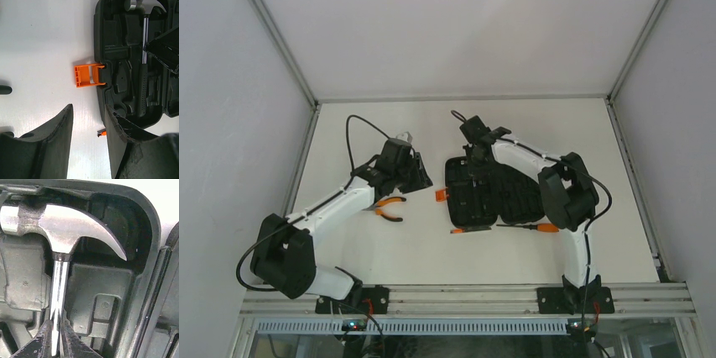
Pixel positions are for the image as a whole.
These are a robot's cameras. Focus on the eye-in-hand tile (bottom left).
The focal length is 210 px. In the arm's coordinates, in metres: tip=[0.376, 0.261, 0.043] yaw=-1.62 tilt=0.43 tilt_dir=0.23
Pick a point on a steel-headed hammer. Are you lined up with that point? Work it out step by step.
Steel-headed hammer: at (62, 226)
Where the gripper would land: (55, 323)
Offset right in the picture ≈ 0.004 m
Offset up in the picture ≈ 0.065 m
Picture right, in the arm's axes = (cos(yaw), sin(yaw)) = (cos(-1.62), sin(-1.62)) = (-0.049, -0.999)
Picture up, in the arm's axes = (-sin(yaw), cos(yaw)) = (0.999, -0.049)
Move = offset right × picture right + offset up × picture up = 0.004 × (-0.049, -0.999) + 0.065 × (0.999, -0.049) = (0.065, -0.007) m
Goal = tip + move = (0.376, 0.261) + (0.065, -0.007) = (0.441, 0.254) m
Length of the move = √(0.065² + (-0.007)²) = 0.065 m
Lined up (within 0.02 m)? 0.065 ≥ 0.02, so no
